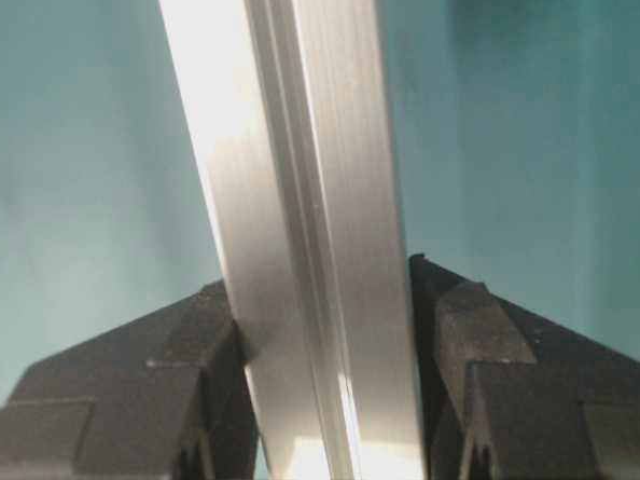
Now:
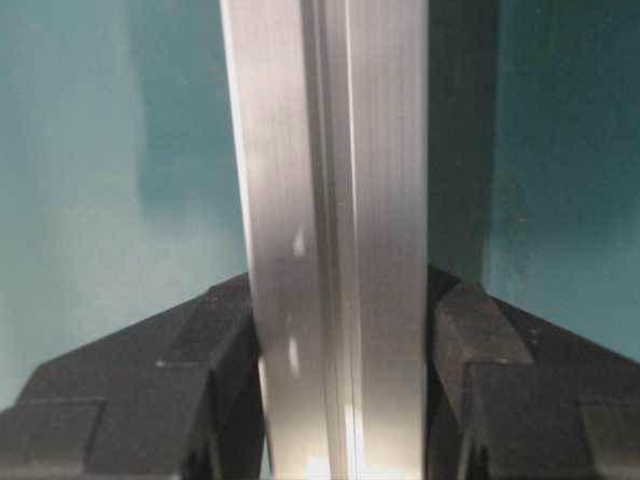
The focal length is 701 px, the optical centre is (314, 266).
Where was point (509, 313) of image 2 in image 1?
on the gripper
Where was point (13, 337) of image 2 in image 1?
[131, 151]
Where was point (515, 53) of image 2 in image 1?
out of view
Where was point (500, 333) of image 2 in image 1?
on the gripper
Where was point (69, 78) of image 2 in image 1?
out of view
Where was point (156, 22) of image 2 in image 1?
out of view
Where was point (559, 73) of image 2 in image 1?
out of view
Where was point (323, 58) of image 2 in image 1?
out of view
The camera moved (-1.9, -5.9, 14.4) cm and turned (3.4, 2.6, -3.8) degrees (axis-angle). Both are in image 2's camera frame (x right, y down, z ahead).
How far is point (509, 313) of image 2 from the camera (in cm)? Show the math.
Same point in image 1: it moves with the camera, so can't triangulate
Depth by eye ≈ 11.3 cm
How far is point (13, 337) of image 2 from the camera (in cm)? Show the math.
Same point in image 1: (131, 151)
Lens distortion: small
Corrected for the turn = (131, 151) rotated by (-3.4, -2.6, 3.8) degrees = (105, 179)
Disparity in y = 179 − 337 = -158 px
Pixels from centre = 179 − 266 = -87 px
Depth = (focal length × move down − pixels from centre × move ahead) / disparity = (701 × (-5.9) − (-87) × 14.4) / (-158) = (-4135.9 − (-1252.8)) / (-158) = -2883.1 / (-158) = 18.2 cm
